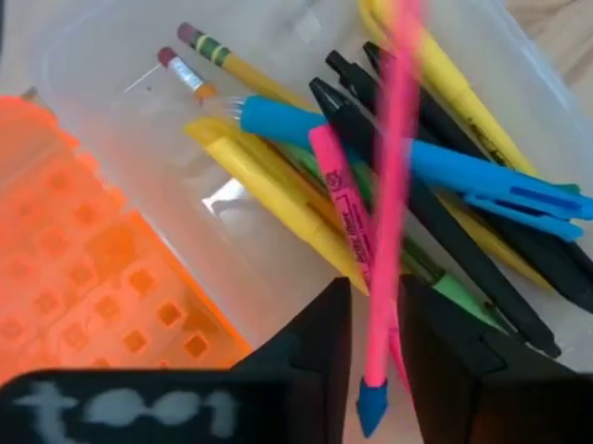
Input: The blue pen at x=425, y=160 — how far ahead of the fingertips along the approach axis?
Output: 1.6 inches ahead.
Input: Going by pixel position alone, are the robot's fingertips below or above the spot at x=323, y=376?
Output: In the photo, the robot's fingertips are above the spot at x=323, y=376.
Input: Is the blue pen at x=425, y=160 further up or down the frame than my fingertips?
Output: The blue pen at x=425, y=160 is further up in the frame.
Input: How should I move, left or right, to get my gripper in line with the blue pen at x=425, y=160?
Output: Right, that's it.
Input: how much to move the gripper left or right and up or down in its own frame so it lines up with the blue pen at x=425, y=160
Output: It's 0.7 inches right and 1.2 inches up.
